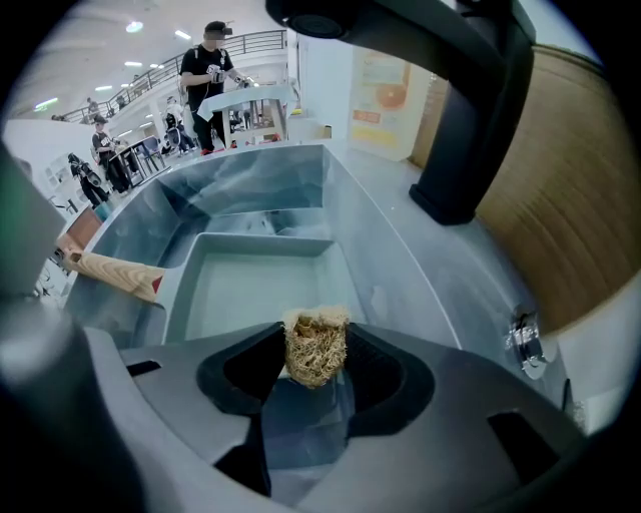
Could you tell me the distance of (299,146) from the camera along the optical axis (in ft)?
0.756

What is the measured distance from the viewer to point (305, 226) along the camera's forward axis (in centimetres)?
29.1

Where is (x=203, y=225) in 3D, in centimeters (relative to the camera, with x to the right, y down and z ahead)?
(-24.7, -5.2, 27.5)

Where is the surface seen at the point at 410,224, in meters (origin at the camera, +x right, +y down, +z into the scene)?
(0.064, -0.018, 0.095)

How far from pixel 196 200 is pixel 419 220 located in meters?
0.375

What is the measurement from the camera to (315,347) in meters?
0.087

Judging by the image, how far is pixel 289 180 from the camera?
27.5 centimetres

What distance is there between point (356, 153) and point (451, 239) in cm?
17.4

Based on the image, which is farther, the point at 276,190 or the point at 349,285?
the point at 276,190

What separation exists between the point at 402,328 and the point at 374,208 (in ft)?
0.297

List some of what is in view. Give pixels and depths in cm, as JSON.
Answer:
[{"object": "pan", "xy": [254, 292], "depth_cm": 18.1}, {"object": "scrubber", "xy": [314, 347], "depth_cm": 8.7}]

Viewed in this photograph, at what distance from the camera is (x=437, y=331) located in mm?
59

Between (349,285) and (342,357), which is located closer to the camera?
(342,357)

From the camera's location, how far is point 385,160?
18.1 centimetres

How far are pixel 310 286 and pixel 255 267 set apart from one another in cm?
8.2

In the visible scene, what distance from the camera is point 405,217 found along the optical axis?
10.0cm

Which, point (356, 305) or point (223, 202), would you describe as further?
point (223, 202)

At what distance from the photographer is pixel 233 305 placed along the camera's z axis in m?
0.163
